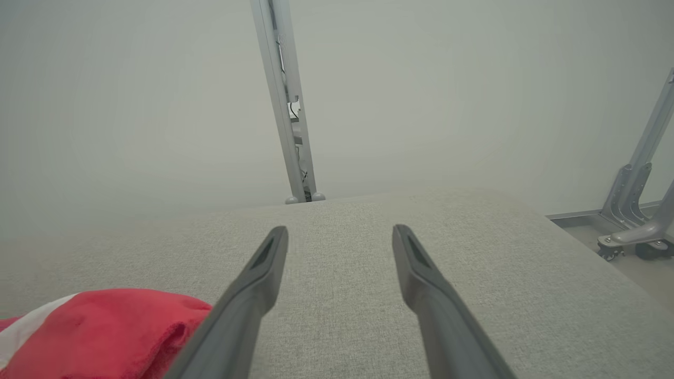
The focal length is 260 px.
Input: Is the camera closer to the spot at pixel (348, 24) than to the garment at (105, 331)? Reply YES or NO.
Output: NO.
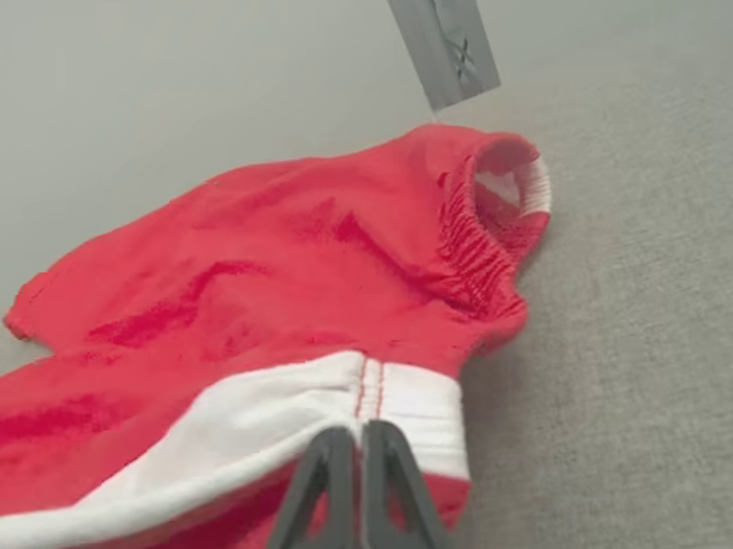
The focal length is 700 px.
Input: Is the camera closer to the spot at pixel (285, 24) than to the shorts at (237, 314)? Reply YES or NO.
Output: NO.
